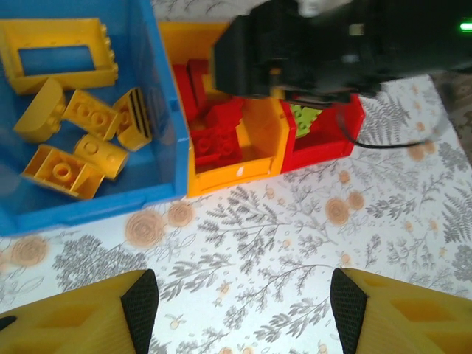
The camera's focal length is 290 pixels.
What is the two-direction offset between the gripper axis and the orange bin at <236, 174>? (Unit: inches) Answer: left 0.2, down 2.6
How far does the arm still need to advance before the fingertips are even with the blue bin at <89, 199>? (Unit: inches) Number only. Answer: 6.5
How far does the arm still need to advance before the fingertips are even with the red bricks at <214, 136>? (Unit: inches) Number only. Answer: 9.4
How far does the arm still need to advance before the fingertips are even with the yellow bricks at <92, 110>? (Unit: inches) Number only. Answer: 9.0
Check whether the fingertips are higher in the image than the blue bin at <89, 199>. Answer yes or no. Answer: No.
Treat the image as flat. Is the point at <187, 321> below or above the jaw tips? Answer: Below.
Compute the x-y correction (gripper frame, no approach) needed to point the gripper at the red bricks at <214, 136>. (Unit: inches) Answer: left 1.2, down 1.1
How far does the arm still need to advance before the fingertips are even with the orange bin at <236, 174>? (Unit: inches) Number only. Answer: 8.8
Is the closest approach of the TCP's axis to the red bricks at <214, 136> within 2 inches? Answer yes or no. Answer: Yes.
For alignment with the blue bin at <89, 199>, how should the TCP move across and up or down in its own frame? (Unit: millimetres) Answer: left 143, down 65
